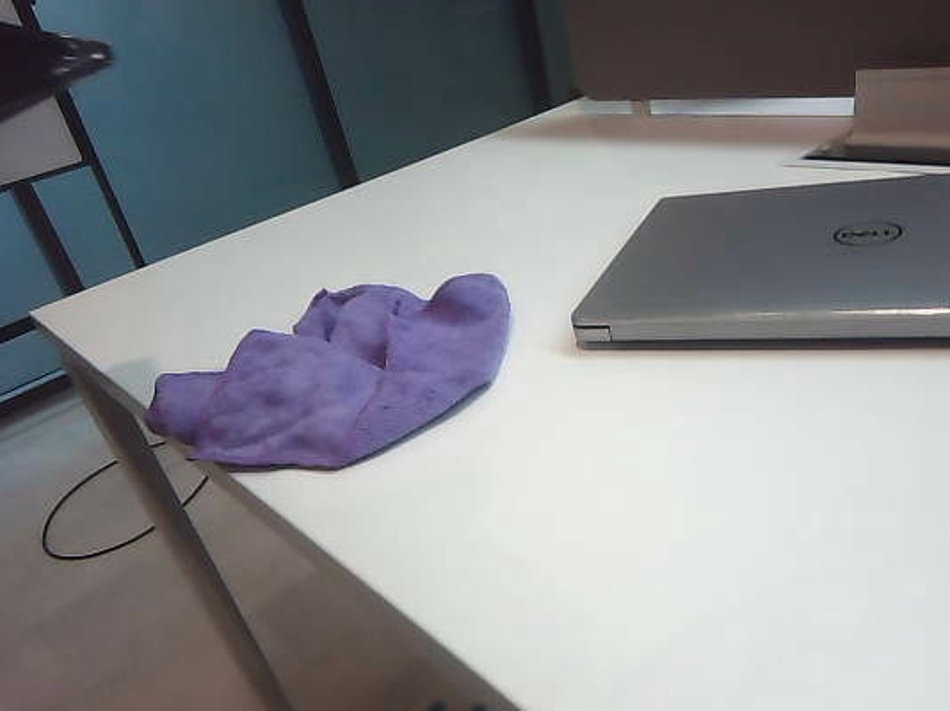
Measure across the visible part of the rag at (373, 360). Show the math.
Actual size ≈ 23.0 cm
Opposite edges: (188, 458), (506, 290)
Apparent size = √((506 - 188)² + (458 - 290)²) = 360 px
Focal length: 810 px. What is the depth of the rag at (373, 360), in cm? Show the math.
Distance from the camera = focal length × actual size / apparent size = 810 × 23.0 / 360 = 51.8 cm
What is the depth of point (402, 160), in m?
3.300
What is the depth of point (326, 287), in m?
0.699
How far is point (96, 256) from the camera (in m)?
2.610
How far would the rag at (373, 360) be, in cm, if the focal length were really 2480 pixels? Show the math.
Distance from the camera = focal length × actual size / apparent size = 2480 × 23.0 / 360 = 158.4 cm
